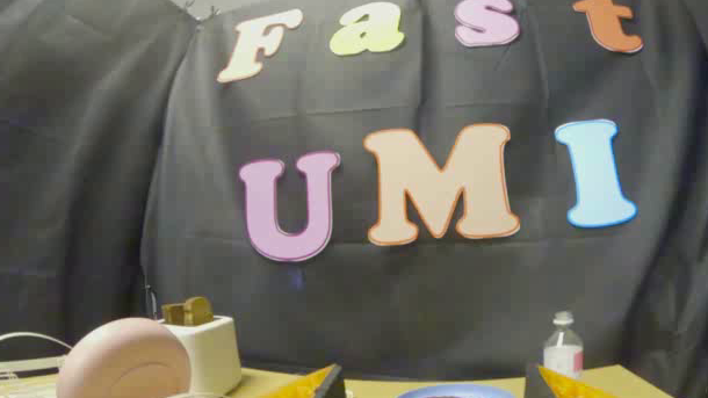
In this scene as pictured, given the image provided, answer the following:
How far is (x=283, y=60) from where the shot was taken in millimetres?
1155

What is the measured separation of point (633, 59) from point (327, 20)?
37.61 inches

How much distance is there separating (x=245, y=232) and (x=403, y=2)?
3.065 feet

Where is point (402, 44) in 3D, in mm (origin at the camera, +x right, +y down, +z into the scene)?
(116, -520, 1028)

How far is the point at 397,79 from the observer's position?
1.00m

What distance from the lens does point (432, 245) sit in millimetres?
850

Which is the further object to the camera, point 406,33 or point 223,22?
point 223,22

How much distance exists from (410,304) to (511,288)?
23.5 centimetres

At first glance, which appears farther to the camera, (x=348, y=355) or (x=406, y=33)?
(x=406, y=33)

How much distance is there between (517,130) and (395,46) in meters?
0.46

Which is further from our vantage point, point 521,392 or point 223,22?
point 223,22

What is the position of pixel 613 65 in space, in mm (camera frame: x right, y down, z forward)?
(664, -438, 792)

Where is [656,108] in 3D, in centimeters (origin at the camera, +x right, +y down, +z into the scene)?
(73.2, -28.6, 70.8)

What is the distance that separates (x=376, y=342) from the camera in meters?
0.84

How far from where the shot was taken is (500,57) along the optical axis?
2.996ft

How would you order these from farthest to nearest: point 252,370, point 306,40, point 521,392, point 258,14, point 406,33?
point 258,14 > point 306,40 > point 406,33 > point 252,370 > point 521,392

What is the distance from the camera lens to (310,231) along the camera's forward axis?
0.96 m

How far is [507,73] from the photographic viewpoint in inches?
35.22

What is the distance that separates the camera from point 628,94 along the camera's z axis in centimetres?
75.0

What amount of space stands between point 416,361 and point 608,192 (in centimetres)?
63.8

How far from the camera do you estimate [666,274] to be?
60.9 cm

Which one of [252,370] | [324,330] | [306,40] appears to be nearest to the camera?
[252,370]

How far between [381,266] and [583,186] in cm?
51.8
